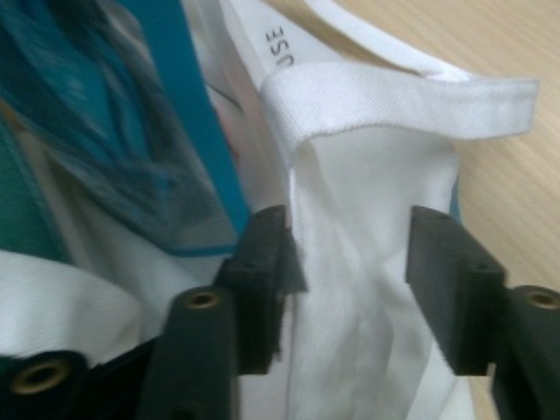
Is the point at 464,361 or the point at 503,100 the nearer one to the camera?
the point at 464,361

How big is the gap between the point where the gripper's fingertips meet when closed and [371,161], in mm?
108

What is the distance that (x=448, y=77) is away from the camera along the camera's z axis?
0.238m

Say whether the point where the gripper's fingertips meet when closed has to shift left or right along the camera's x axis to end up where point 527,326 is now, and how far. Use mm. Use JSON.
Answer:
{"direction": "right", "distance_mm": 22}

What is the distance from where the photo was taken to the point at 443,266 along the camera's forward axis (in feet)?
0.261

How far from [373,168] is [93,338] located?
15.2 centimetres

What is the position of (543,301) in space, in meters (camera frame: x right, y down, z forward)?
(0.049, 0.017, 0.066)

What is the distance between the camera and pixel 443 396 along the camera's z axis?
0.164 m

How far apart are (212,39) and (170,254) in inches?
5.69

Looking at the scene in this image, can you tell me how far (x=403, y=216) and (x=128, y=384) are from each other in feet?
0.535

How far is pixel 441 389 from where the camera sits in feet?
0.540

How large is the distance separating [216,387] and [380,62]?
0.251 metres

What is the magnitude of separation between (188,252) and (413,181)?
129 mm

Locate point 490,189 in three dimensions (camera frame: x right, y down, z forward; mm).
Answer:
(121, -12, 208)

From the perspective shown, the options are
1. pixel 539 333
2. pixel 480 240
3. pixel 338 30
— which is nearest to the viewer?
pixel 539 333

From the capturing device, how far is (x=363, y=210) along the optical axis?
0.201 m

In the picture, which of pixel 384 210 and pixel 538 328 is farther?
pixel 384 210

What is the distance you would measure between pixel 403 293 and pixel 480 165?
0.313 ft

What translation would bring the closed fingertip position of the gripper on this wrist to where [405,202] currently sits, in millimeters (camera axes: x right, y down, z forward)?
(49, -11, 90)

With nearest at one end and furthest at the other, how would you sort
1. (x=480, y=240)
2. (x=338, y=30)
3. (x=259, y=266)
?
(x=259, y=266), (x=480, y=240), (x=338, y=30)

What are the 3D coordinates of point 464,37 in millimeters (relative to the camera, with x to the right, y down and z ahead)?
(133, -124, 262)

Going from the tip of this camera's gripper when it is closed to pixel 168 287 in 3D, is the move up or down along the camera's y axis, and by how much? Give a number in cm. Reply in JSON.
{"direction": "down", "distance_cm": 3.5}

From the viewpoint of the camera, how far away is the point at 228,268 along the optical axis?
0.253ft

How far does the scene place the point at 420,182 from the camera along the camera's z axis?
20.3 centimetres

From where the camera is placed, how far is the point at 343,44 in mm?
265

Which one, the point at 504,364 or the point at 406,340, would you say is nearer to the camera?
the point at 504,364

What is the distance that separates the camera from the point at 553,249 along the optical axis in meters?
0.189
